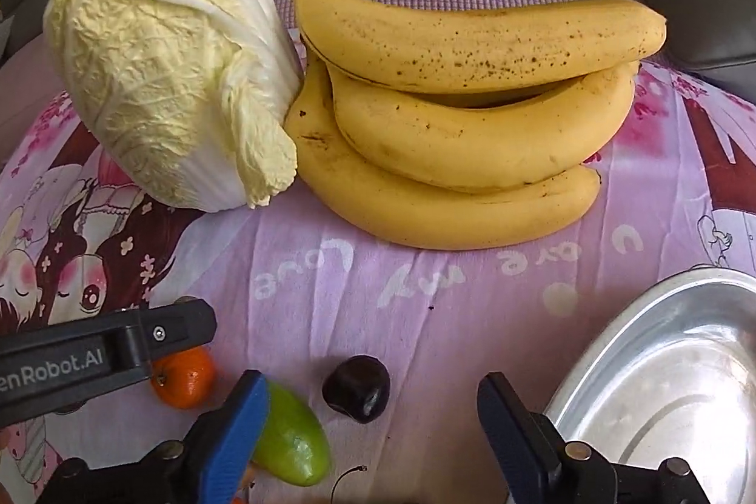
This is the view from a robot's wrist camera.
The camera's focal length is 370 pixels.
**Question:** Toward which side of the frame must the green fruit at (292, 444) be moved to get to the pink cloth at (424, 286)? Pick left or right.
(a) left
(b) right
**Answer:** (b)

**Question:** In this photo, would you say the pink cloth at (424, 286) is down or up from the dark cherry?
(a) down
(b) up
**Answer:** (b)

**Question:** On screen, must the green fruit at (292, 444) move down or up to reach the pink cloth at (424, 286)?
(a) down
(b) up
**Answer:** (b)

**Question:** Is the width of the dark cherry over 5.4 cm?
(a) No
(b) Yes
**Answer:** (a)

